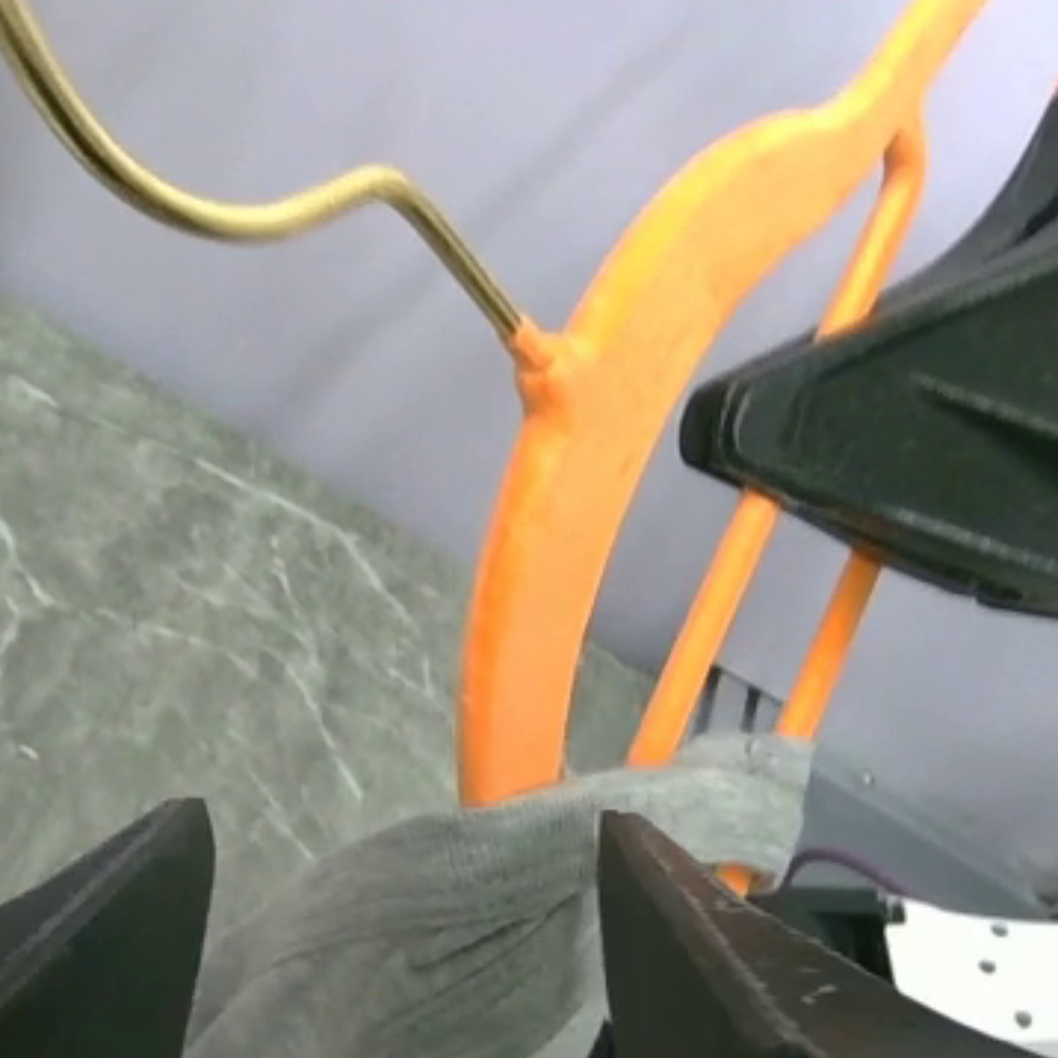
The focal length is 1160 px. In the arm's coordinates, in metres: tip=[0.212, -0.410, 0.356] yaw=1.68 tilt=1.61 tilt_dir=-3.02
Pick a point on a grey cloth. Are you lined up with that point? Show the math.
Grey cloth: pixel (424, 967)
Spot straight below the gripper: (380, 865)
Gap right in the picture ≈ 0.009 m
Gap up in the picture ≈ -0.009 m
Picture right, in the arm's axes = (cos(yaw), sin(yaw)) = (cos(1.68), sin(1.68)) = (-0.109, 0.994)
Picture up, in the arm's axes = (-sin(yaw), cos(yaw)) = (-0.994, -0.109)
Move = gap right · picture right + gap up · picture up = 0.009 · (-0.109, 0.994) + (-0.009) · (-0.994, -0.109) = (0.008, 0.010) m
Target = tip + move = (0.212, -0.410) + (0.008, 0.010) = (0.220, -0.400) m
Length of the move = √(0.008² + 0.010²) = 0.013 m
Lined up (within 0.02 m)? 0.013 < 0.02, so yes
